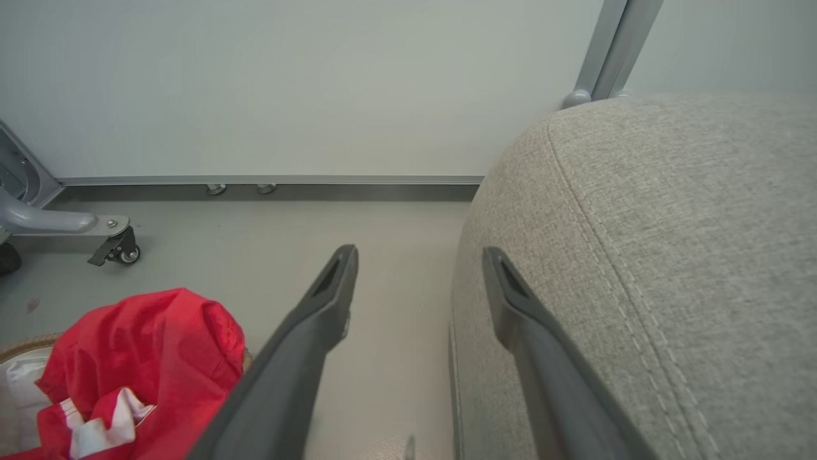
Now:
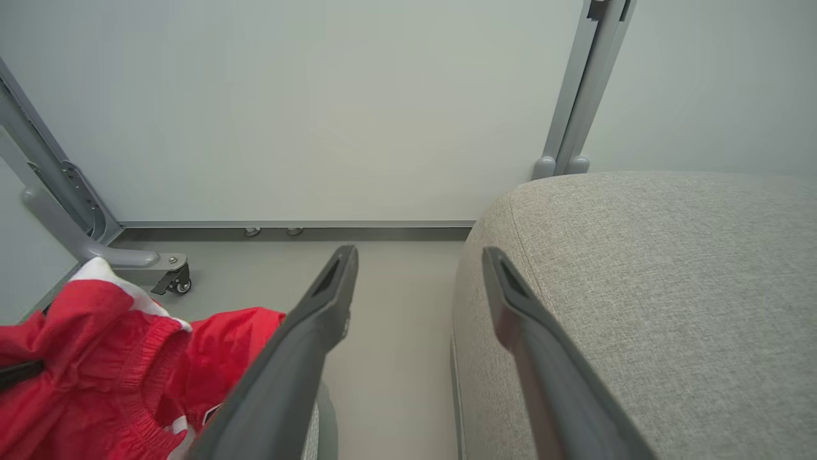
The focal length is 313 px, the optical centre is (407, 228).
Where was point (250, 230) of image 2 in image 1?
[213, 187]
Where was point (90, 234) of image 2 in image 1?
[23, 194]
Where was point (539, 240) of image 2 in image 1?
[616, 192]
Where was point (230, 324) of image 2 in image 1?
[150, 309]
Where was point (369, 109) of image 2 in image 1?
[346, 19]
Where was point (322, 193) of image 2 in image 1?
[292, 140]
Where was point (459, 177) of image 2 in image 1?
[465, 118]
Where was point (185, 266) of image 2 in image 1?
[128, 230]
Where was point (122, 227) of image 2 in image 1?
[62, 185]
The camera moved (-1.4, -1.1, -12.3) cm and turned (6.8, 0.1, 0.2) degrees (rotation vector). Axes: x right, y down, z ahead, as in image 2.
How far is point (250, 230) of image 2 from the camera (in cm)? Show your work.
In image 1: (213, 187)
Lens distortion: small
Without the rotation = (213, 187) rotated by (-6.8, -0.1, -0.2) degrees = (214, 225)
Shift in x = 214 - 250 = -36 px
Pixels from centre = 214 - 407 = -193 px
Depth = (focal length * move right - pixels from centre * move ahead) / shift = (313 * (-1.4) - (-193) * (-12.3)) / (-36) = (-438.2 - 2373.9) / (-36) = -2812.1 / (-36) = 78.1 cm
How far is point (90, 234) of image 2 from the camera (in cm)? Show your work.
In image 1: (23, 194)
Lens distortion: too large to triangulate
Depth ≈ 67.2 cm
